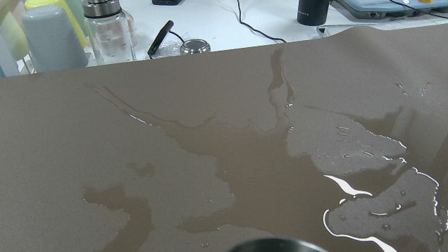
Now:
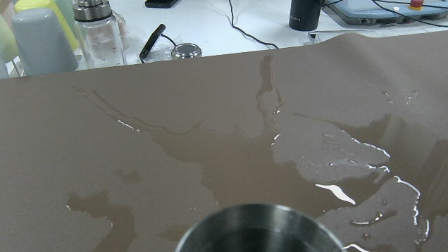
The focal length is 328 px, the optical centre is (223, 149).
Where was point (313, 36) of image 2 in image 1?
[322, 30]
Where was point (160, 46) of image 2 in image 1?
[168, 42]
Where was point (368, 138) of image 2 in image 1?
[383, 130]
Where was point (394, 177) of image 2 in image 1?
[411, 168]
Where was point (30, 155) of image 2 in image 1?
[45, 149]
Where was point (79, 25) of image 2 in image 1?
[89, 22]
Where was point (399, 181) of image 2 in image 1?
[417, 172]
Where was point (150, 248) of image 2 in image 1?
[168, 239]
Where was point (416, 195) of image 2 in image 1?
[435, 186]
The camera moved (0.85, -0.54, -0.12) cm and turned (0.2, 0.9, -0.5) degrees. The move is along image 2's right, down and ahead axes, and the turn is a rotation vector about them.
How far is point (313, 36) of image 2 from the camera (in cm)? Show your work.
Same point in image 1: (322, 30)
Lens distortion: small
With the camera's turn undone = (322, 30) rotated by (-0.2, -0.9, 0.5) degrees = (317, 33)
Parallax in x = 317 - 313 = 4 px, too small to triangulate
Estimated depth ≈ 71.6 cm
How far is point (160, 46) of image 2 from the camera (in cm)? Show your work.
Same point in image 1: (168, 42)
Lens distortion: small
With the camera's turn undone = (168, 42) rotated by (-0.2, -0.9, 0.5) degrees = (164, 42)
Parallax in x = 164 - 160 = 4 px, too small to triangulate
Estimated depth ≈ 72.6 cm
